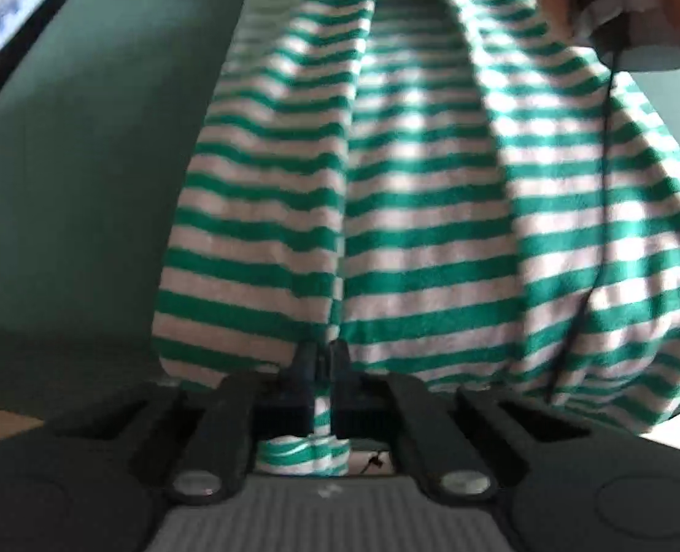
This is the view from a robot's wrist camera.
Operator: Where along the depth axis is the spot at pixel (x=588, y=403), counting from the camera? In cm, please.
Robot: roughly 20.7 cm
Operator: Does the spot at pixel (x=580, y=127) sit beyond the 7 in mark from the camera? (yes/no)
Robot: yes
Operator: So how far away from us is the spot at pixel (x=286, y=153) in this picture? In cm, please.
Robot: roughly 22.2 cm
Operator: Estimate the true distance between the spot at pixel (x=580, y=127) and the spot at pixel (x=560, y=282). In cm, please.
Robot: roughly 10.5 cm
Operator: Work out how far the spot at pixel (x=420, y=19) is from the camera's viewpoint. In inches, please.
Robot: roughly 11.1 in
